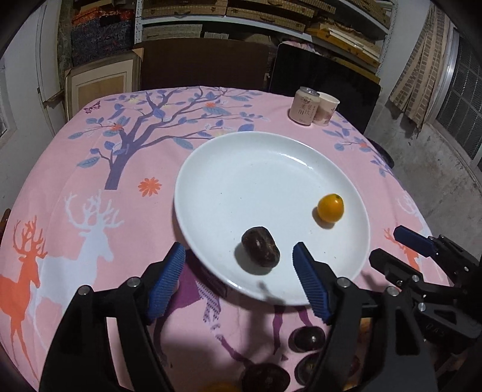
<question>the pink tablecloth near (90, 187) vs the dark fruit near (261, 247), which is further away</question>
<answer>the pink tablecloth</answer>
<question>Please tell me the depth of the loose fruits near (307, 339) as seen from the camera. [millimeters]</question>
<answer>124 mm</answer>
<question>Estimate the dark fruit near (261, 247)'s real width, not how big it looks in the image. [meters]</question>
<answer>0.028 m</answer>
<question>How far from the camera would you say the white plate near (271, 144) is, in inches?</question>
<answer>11.7 in</answer>
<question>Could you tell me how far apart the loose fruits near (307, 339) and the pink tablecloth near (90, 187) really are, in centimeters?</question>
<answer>32.7 cm</answer>
